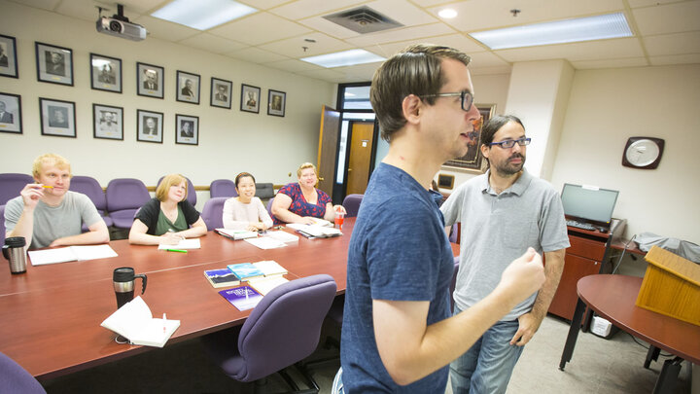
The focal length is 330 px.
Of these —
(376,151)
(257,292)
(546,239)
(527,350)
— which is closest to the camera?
(546,239)

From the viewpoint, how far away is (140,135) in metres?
4.53

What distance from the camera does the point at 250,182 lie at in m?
3.06

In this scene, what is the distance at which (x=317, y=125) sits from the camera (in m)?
6.63

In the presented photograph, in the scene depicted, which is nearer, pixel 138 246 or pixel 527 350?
pixel 138 246

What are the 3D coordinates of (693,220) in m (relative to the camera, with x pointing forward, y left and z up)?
(3.38, -3.55, -0.24)

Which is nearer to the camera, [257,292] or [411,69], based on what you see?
[411,69]

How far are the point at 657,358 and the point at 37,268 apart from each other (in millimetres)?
4468

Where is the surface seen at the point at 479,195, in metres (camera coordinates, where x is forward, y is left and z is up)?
(1.61, -0.64, 0.01)

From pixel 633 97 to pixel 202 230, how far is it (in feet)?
15.4

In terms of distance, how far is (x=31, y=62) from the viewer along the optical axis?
367 cm

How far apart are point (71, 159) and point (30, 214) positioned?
2784 mm

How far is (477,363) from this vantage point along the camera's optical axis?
1473mm

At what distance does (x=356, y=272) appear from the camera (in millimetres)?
680

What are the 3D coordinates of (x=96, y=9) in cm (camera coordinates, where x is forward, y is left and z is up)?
(352, 272, 201)

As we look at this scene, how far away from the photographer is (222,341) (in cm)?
168

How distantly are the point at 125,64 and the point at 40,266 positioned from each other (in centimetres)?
357

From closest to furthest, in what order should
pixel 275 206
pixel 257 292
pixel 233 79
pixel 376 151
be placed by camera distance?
1. pixel 257 292
2. pixel 275 206
3. pixel 233 79
4. pixel 376 151

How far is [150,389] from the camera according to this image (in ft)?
6.40

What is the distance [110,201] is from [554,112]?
5532 mm

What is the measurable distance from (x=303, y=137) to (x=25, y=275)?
16.9ft

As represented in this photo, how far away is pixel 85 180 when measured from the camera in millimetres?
3939

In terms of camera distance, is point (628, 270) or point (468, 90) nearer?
point (468, 90)
